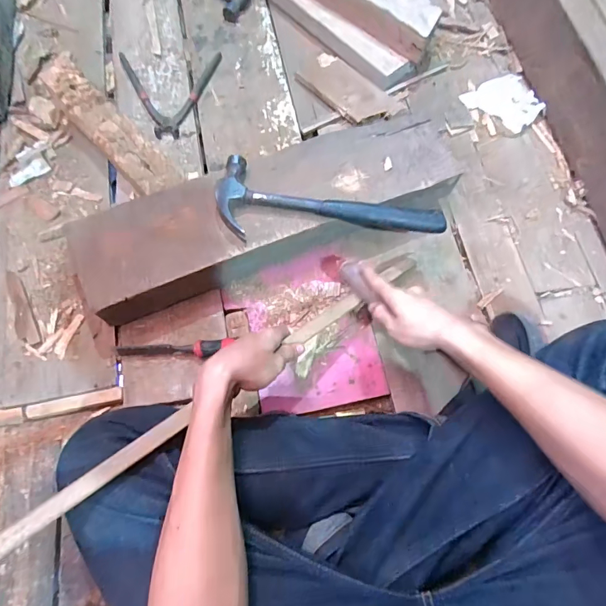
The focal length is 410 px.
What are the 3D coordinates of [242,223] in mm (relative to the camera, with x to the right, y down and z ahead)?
(-85, -113, 580)

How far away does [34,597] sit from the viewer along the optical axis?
0.51 meters

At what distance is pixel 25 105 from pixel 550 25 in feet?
3.18

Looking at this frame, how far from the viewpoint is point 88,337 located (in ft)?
2.00

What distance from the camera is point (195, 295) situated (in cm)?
62.6

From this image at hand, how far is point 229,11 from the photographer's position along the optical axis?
840 mm

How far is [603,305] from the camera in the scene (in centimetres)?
66.5

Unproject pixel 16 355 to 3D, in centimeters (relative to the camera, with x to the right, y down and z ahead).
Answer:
(-41.9, 7.6, 60.1)

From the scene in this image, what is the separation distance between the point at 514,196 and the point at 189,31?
710 mm

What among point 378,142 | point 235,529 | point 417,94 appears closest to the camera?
point 235,529

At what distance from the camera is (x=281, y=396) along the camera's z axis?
59.7 cm

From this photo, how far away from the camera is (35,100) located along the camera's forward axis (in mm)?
740

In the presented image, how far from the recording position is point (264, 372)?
1.370 ft

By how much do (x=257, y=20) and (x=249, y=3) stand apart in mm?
53

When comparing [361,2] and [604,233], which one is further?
[361,2]

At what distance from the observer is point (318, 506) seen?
0.45 meters

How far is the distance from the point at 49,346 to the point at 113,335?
0.297 ft

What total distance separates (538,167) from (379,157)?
13.55 inches

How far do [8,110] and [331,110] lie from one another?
0.58 m

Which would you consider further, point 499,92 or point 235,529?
point 499,92

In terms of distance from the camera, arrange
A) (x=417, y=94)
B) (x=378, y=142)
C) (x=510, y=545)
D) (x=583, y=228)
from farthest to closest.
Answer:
(x=417, y=94), (x=583, y=228), (x=378, y=142), (x=510, y=545)

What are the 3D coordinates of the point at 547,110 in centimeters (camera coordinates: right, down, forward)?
(46.5, -36.7, 78.1)

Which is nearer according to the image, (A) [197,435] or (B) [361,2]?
(A) [197,435]
